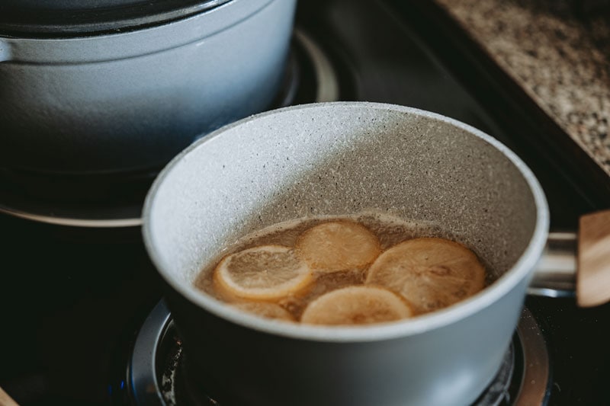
the lemon slice near (429, 273) estimated length:
6 cm.
the saucepan rim near (377, 330) length:
16 cm.
the stainless steel handle near (557, 267) depth from viewpoint:
44 cm.
